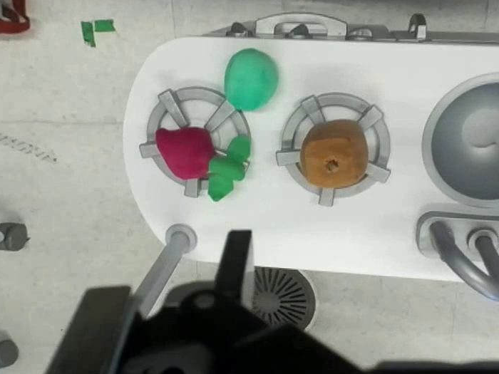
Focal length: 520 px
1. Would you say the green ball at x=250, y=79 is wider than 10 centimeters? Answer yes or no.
no
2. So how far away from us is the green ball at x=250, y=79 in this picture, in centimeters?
approx. 56.7 centimeters
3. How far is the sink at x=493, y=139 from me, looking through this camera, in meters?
approx. 0.627 meters
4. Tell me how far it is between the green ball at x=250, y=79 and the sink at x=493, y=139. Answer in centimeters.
approx. 29.7 centimeters
